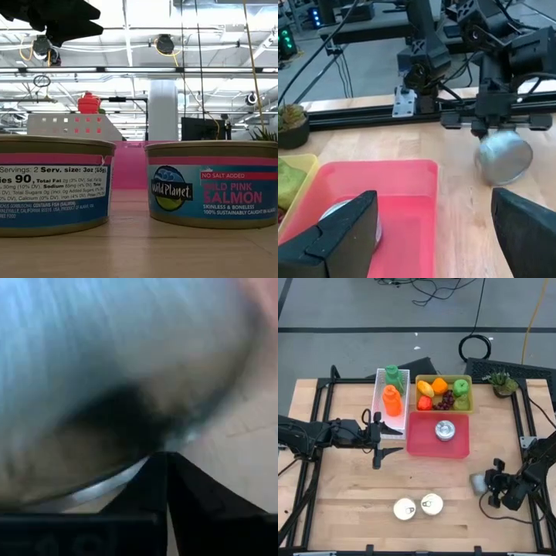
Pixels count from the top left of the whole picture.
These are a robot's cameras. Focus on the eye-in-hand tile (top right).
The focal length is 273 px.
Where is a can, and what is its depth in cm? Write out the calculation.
Pixel: (505, 156)
Opposite edges: (479, 176), (522, 138)
Apparent span = √((522 - 479)² + (176 - 138)²) = 57 px
Actual span ≈ 8.9 cm
Distance from the camera = focal length · actual span / apparent span = 273 · 8.9 / 57 = 42.6 cm
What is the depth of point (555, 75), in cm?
40.1
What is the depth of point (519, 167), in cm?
42.6
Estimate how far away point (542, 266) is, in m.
0.072
